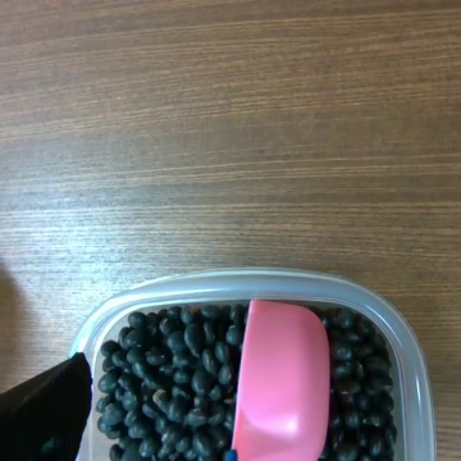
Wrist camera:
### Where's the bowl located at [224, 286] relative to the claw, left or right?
left

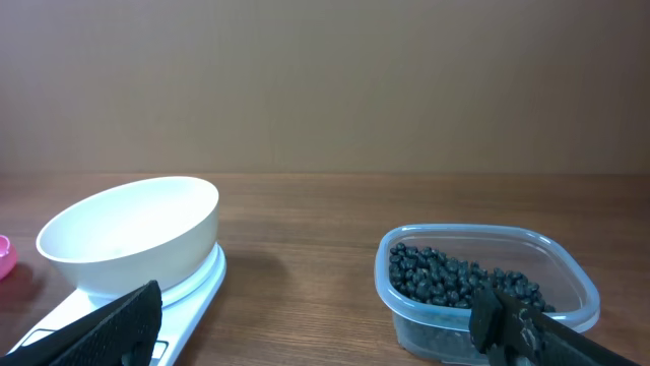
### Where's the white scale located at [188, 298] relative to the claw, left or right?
left

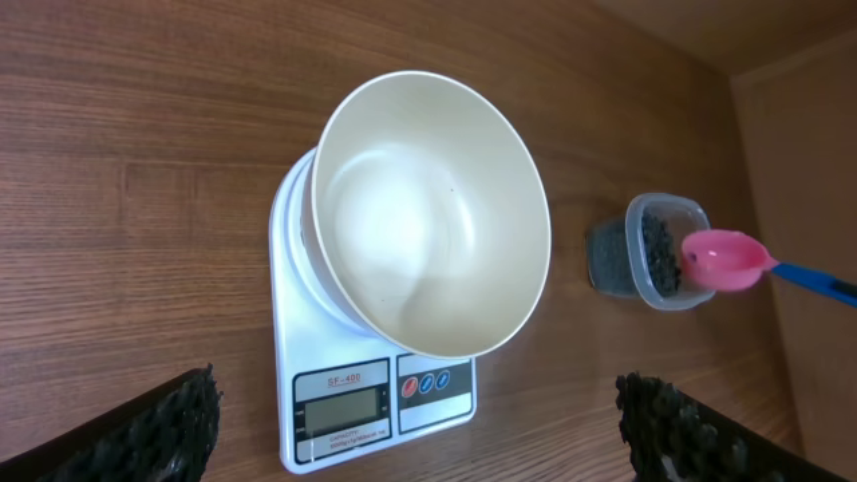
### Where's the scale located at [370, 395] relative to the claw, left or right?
left

